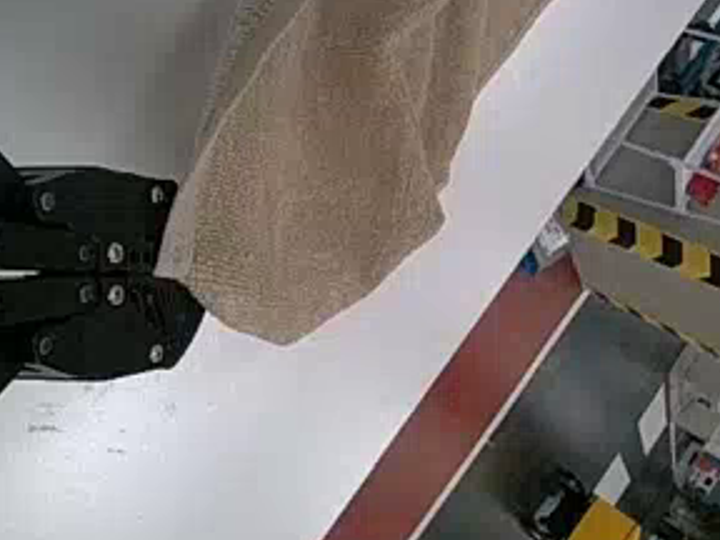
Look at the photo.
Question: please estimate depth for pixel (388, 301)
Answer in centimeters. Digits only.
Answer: 44

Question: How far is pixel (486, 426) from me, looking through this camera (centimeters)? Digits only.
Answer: 288

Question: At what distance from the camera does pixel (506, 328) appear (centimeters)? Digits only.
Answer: 252

